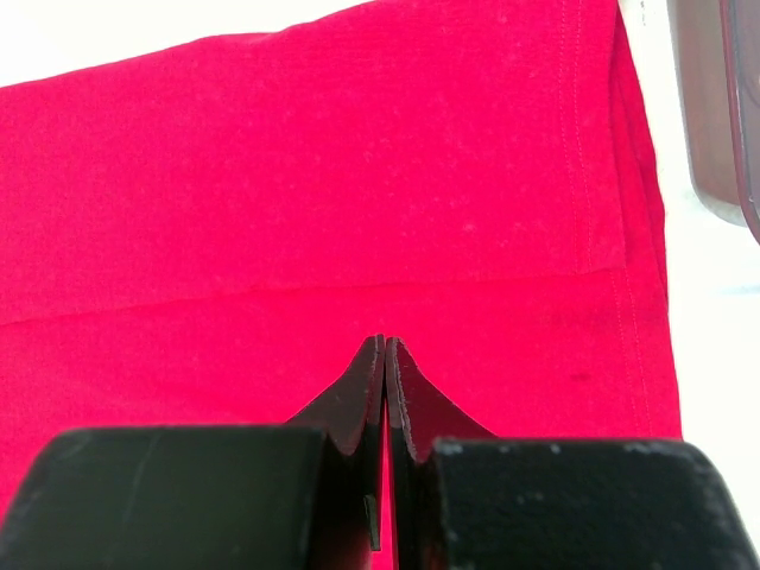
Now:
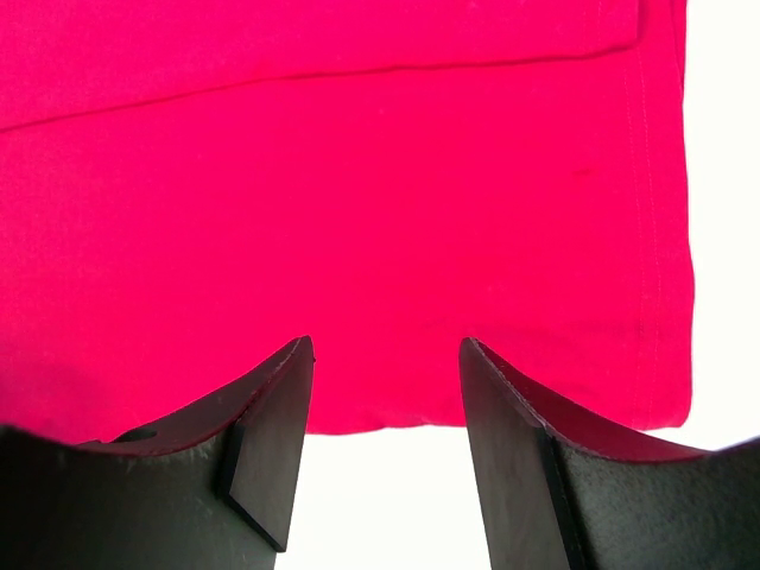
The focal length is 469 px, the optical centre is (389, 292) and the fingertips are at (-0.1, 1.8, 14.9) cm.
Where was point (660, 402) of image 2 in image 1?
out of view
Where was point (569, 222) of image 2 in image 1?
[570, 424]
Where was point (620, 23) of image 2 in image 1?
[609, 247]
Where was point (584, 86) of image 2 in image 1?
[578, 300]
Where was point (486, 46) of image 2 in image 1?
[482, 266]
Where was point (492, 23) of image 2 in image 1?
[487, 245]
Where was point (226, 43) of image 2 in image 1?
[219, 259]
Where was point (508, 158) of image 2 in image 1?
[508, 367]
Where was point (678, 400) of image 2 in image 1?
out of view
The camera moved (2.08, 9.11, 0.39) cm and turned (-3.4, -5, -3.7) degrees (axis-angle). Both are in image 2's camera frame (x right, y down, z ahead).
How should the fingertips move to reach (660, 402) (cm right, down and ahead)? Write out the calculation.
Same point in image 1: out of view, so can't triangulate
Estimated depth ≈ 22.7 cm
Right of the camera ≈ 13.3 cm
Down from the camera ≈ 5.4 cm
Offset = (right, down, depth) - fingertips = (13.3, 5.4, 22.7) - (-0.1, 1.8, 14.9) = (13.4, 3.6, 7.8) cm
Between the fingers? no
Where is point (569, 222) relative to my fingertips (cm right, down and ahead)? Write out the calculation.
Same point in image 1: (570, 424)
Lens distortion: small
Without the rotation = (570, 424) rotated by (3.4, 5, 3.7) degrees = (607, 412)
Parallax in y = 412 - 222 = 190 px
Pixels from centre = 412 - 292 = 120 px
Depth = (focal length * move down - pixels from centre * move ahead) / parallax = (469 * 9.11 - 120 * 0.39) / 190 = (4272.59 - 46.8) / 190 = 4225.79 / 190 = 22.2 cm
Right of the camera = (x - centre x) * depth / focal length = (569 - 389) * 22.2 / 469 = 8.5 cm
Down from the camera = (y - centre y) * depth / focal length = (222 - 292) * 22.2 / 469 = -3.3 cm
Offset = (right, down, depth) - fingertips = (8.5, -3.3, 22.2) - (-0.1, 1.8, 14.9) = (8.6, -5.1, 7.3) cm
Between the fingers? no
